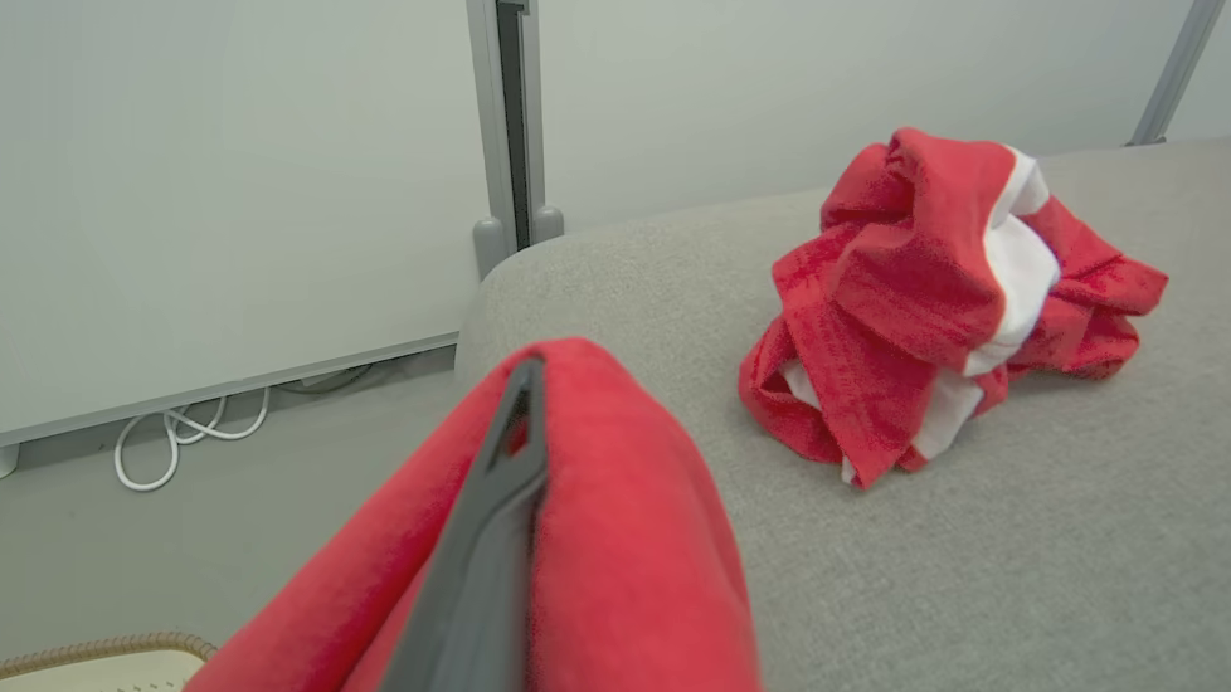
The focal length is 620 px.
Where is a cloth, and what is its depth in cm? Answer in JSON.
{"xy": [953, 290], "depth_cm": 20.7}
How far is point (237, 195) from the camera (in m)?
0.67
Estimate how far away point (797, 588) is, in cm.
23.1
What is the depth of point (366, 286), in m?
0.78
